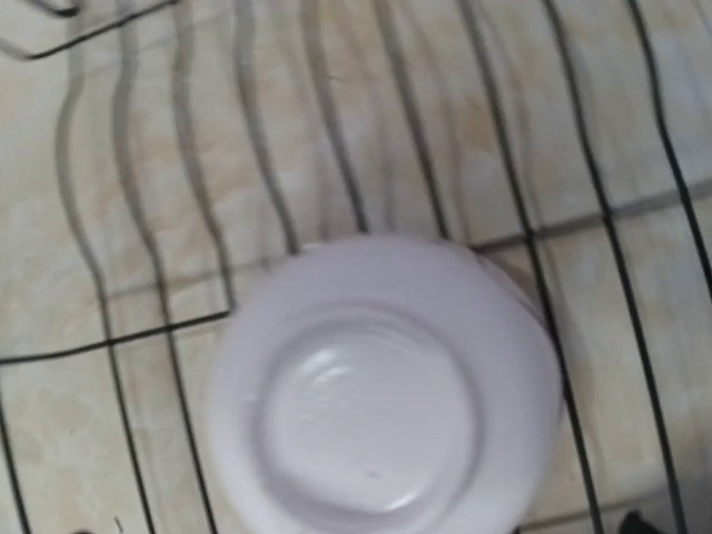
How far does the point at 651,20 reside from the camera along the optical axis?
7.60 inches

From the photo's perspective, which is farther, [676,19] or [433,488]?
[676,19]

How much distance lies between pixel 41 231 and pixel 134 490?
12.8 centimetres

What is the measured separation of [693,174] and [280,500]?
0.578 ft

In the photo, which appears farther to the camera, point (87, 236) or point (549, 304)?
point (87, 236)

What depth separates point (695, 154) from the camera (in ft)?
0.608

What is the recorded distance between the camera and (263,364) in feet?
0.482

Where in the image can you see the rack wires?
(101,302)

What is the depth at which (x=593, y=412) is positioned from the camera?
0.187 m

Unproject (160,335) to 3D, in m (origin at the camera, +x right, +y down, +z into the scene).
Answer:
(-0.080, 0.029, 0.230)

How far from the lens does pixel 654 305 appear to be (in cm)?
18.5

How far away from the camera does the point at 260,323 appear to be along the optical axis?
15.2 centimetres

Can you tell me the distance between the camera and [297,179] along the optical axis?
22.2cm

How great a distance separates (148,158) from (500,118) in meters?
0.149

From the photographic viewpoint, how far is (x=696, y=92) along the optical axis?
0.613 feet

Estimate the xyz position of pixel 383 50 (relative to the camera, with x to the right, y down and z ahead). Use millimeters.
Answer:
(13, -86, 218)

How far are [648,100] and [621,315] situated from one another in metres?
0.080

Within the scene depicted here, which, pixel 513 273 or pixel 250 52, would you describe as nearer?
pixel 513 273
